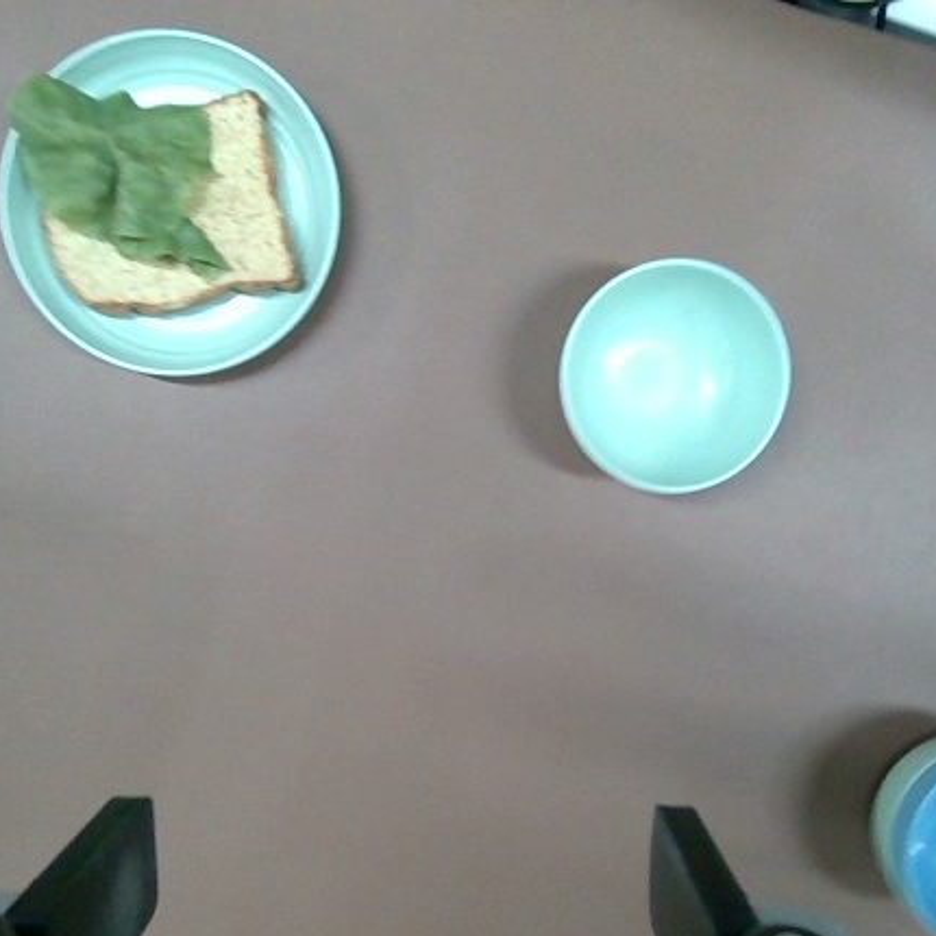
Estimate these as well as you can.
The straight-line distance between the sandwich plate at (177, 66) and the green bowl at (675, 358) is 35 cm.
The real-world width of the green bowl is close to 13 cm.
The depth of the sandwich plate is 50 cm.
